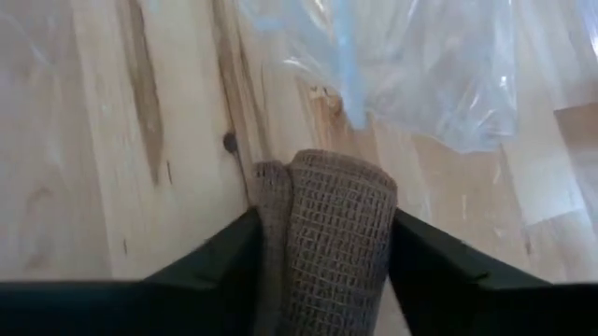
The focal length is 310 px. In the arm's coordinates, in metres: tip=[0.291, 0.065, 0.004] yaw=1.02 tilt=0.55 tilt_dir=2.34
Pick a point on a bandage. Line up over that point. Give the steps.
Bandage: pixel (337, 224)
Spot straight below the gripper: (327, 218)
Offset right in the picture ≈ -0.003 m
Offset up in the picture ≈ -0.002 m
Picture right, in the arm's axes = (cos(yaw), sin(yaw)) = (cos(1.02), sin(1.02)) = (0.523, 0.852)
Picture up, in the arm's axes = (-sin(yaw), cos(yaw)) = (-0.852, 0.523)
Move = offset right · picture right + offset up · picture up = -0.003 · (0.523, 0.852) + (-0.002) · (-0.852, 0.523) = (0.000, -0.004) m
Goal = tip + move = (0.291, 0.065) + (0.000, -0.004) = (0.291, 0.061) m
Distance to move = √(0.000² + (-0.004)²) = 0.004 m
Already lined up (within 0.02 m)? 0.004 < 0.02, so yes
